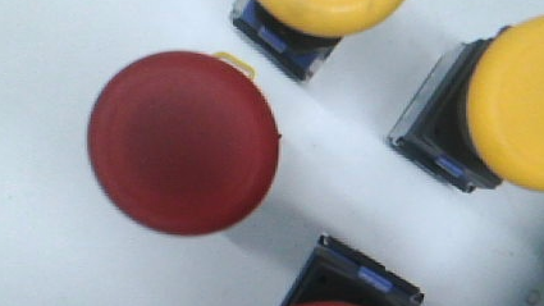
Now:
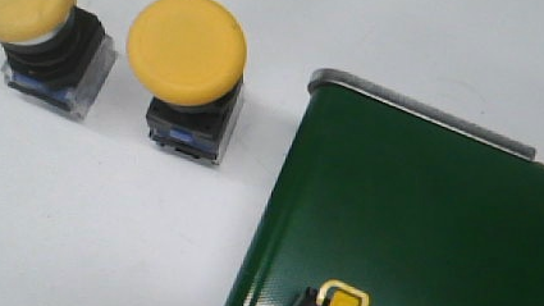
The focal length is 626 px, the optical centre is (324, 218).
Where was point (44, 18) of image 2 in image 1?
[371, 12]
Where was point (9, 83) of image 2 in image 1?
[236, 21]
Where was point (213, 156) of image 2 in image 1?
[467, 188]
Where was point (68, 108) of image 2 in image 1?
[303, 75]
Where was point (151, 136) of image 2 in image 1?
[399, 142]
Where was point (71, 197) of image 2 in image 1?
hidden
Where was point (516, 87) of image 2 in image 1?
out of view
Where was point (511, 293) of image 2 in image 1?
out of view
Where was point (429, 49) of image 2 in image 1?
out of view
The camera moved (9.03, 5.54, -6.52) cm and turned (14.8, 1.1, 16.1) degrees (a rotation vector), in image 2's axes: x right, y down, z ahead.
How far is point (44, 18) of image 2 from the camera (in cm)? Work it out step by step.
Match in image 1: (371, 12)
Lens distortion: small
With the camera's turn undone = (371, 12) rotated by (-14.8, -1.1, -16.1) degrees = (323, 176)
Disparity in x = 323 - 44 = 279 px
Pixels from centre = 323 - 324 = -1 px
Depth = (focal length * move right - pixels from centre * move ahead) / disparity = (626 * 9.03 - (-1) * (-6.52)) / 279 = (5652.78 - 6.52) / 279 = 5646.26 / 279 = 20.2 cm
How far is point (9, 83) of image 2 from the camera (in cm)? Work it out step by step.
Match in image 1: (236, 21)
Lens distortion: small
With the camera's turn undone = (236, 21) rotated by (-14.8, -1.1, -16.1) degrees = (200, 219)
Disparity in x = 200 - 9 = 191 px
Pixels from centre = 200 - 324 = -124 px
Depth = (focal length * move right - pixels from centre * move ahead) / disparity = (626 * 9.03 - (-124) * (-6.52)) / 191 = (5652.78 - 808.48) / 191 = 4844.3 / 191 = 25.4 cm
